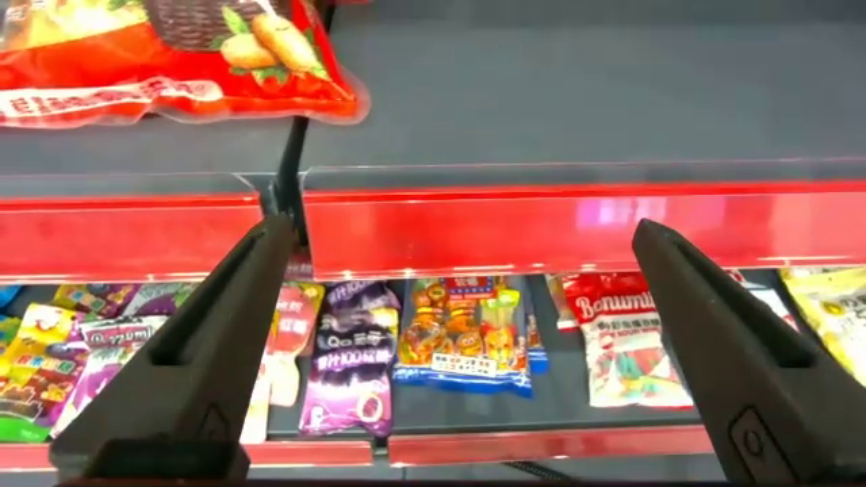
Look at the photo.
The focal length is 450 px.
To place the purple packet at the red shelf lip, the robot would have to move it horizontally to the right in the image.
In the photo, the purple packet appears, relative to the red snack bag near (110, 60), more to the right.
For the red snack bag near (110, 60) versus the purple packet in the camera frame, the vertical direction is up.
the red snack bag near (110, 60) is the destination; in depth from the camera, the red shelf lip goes closer
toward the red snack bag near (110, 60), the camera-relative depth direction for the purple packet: closer
